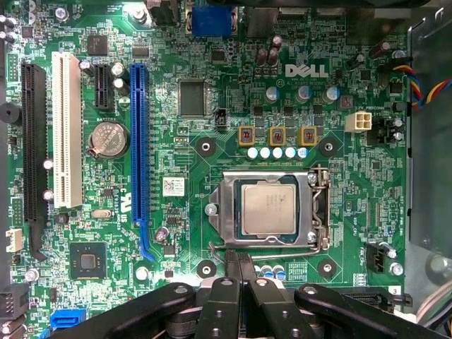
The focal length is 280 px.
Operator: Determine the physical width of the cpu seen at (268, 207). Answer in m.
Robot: 0.032 m
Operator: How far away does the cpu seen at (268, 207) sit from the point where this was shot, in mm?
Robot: 167 mm
